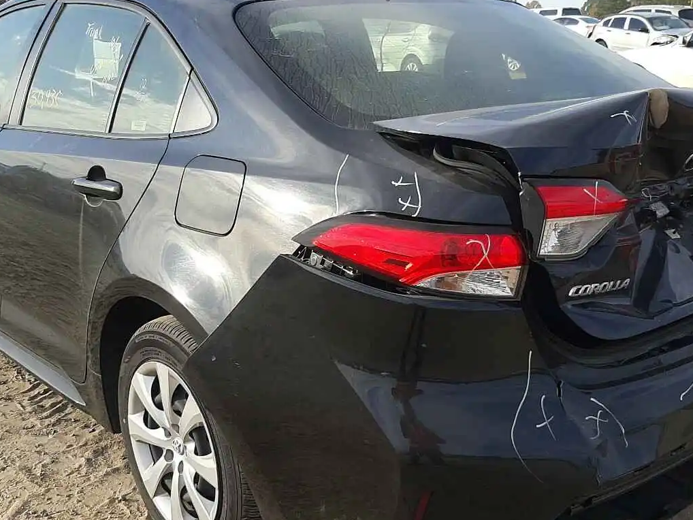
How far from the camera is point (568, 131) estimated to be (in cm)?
168

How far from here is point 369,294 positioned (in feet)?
5.51

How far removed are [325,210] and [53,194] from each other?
123 centimetres

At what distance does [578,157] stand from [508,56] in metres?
0.92

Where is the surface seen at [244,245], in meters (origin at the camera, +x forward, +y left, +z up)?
(1.92, 0.24, 0.03)

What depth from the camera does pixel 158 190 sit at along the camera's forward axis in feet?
7.21

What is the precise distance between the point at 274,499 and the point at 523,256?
2.78ft

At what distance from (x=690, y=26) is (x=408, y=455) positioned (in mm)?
24173

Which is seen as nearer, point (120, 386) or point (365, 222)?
point (365, 222)

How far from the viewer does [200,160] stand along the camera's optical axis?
2121 mm

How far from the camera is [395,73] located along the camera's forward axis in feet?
7.27

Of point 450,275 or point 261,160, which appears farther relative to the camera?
point 261,160

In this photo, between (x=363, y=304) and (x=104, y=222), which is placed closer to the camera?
(x=363, y=304)

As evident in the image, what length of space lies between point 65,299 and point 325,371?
1.26 metres

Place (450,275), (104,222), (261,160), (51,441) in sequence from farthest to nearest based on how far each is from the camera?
1. (51,441)
2. (104,222)
3. (261,160)
4. (450,275)

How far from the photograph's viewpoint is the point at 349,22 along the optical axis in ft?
7.92

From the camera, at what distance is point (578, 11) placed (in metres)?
35.3

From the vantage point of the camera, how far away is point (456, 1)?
112 inches

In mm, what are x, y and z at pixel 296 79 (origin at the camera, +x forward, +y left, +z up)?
(2086, 127, 459)

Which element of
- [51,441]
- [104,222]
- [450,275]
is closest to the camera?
[450,275]

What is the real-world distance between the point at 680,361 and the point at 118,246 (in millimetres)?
1518

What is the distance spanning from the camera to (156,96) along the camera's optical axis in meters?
2.40

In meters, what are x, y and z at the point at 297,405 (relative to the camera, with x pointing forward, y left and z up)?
(1.81, 0.11, -0.33)
